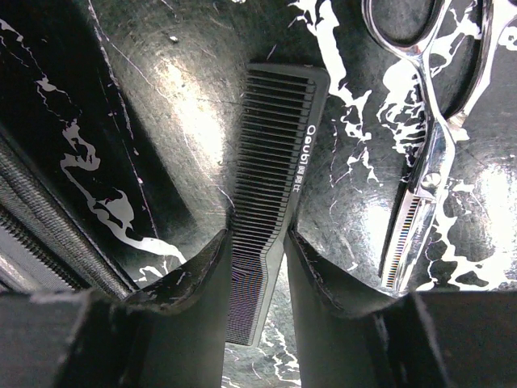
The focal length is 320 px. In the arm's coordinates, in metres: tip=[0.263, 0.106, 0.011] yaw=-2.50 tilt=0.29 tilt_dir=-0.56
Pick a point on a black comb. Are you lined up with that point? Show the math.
Black comb: at (284, 96)
Where the gripper would land: (258, 233)
Error right in the image ≈ 0.010 m
Error up in the image ≈ 0.066 m
Image right, in the arm's axes = (cos(yaw), sin(yaw)) = (cos(-2.50), sin(-2.50)) = (-0.801, -0.598)
Image up, in the arm's axes = (-sin(yaw), cos(yaw)) = (0.598, -0.801)
Move = error right × image right + error up × image up = 0.010 × (-0.801, -0.598) + 0.066 × (0.598, -0.801) = (0.031, -0.059) m
Target = tip + move = (0.263, 0.106) + (0.031, -0.059) = (0.294, 0.047) m
Length of the move = √(0.031² + (-0.059)²) = 0.067 m
Lined up (within 0.02 m)? 0.067 ≥ 0.02, so no
